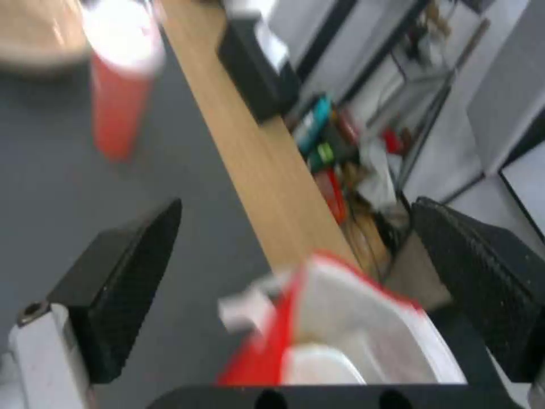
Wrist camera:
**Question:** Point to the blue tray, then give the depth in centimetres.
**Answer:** can't see any blue tray

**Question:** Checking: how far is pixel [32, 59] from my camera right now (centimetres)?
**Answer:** 41.4

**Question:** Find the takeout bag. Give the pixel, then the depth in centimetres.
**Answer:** [346, 307], 30.5 centimeters

